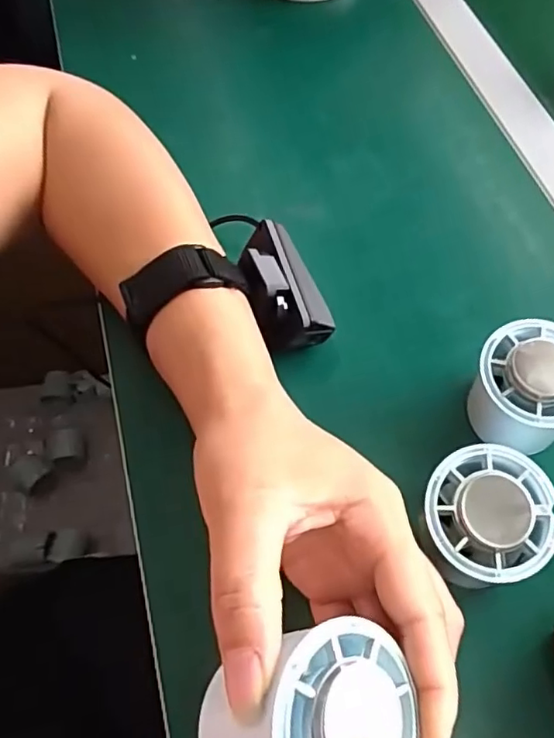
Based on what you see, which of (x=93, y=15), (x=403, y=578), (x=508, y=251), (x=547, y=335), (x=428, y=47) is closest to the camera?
(x=403, y=578)

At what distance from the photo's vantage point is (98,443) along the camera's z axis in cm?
111.8

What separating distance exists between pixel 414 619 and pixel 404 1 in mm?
490

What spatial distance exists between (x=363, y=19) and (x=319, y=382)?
34.0 centimetres

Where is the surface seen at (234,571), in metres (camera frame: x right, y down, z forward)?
(-0.011, 0.062, 0.184)

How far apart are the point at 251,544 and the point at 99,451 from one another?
0.98 meters

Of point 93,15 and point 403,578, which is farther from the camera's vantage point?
point 93,15

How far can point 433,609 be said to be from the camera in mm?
192

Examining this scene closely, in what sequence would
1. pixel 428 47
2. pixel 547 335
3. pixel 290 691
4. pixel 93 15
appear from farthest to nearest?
pixel 93 15
pixel 428 47
pixel 547 335
pixel 290 691

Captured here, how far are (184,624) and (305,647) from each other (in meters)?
0.14

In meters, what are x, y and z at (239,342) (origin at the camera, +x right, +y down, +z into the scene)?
(-0.014, -0.013, 0.260)

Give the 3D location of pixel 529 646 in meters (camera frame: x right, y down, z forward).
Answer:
(0.117, 0.126, 0.250)

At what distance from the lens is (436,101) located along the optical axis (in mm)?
405

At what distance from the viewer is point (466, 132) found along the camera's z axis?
0.39 meters

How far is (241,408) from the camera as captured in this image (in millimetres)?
233

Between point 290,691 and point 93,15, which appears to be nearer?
point 290,691

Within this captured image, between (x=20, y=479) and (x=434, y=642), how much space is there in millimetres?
976

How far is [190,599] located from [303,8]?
467 mm

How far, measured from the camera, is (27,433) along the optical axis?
1.11 meters

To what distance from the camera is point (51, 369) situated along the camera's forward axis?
1129 millimetres

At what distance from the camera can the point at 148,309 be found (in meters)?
0.28

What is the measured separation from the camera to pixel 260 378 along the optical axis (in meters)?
0.25

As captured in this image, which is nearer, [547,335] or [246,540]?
[246,540]
